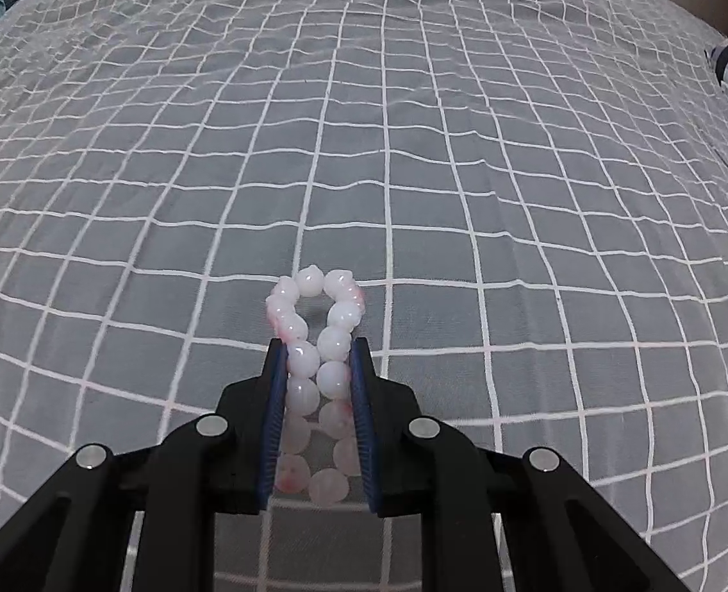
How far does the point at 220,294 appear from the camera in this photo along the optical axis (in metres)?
0.195

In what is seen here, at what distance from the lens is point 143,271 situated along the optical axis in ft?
0.648

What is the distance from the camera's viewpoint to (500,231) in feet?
0.761

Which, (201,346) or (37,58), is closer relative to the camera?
(201,346)

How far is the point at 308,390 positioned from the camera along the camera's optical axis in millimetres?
116

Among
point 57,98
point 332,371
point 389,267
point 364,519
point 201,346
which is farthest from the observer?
point 57,98

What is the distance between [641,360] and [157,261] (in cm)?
28.6

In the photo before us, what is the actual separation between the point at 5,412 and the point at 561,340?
0.306 metres

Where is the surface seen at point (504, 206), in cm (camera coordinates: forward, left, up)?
(24.7, -9.4, 5.7)

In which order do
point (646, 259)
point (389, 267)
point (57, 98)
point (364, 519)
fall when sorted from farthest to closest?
point (57, 98)
point (646, 259)
point (389, 267)
point (364, 519)

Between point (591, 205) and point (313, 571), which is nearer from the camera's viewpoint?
point (313, 571)

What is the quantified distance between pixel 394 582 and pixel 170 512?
0.401ft

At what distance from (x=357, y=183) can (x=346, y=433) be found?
0.174 metres

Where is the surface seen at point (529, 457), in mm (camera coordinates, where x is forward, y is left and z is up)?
(72, -34, -34)

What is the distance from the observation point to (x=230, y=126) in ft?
0.917

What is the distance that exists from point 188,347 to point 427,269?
129mm

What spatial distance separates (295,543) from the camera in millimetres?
137

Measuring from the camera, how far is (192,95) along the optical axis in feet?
1.010

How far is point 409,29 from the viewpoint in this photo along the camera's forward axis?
0.400 metres

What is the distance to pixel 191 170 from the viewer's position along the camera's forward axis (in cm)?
24.8

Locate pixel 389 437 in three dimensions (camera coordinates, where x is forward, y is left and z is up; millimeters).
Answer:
(82, -6, -31)

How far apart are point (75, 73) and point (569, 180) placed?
1.833 feet
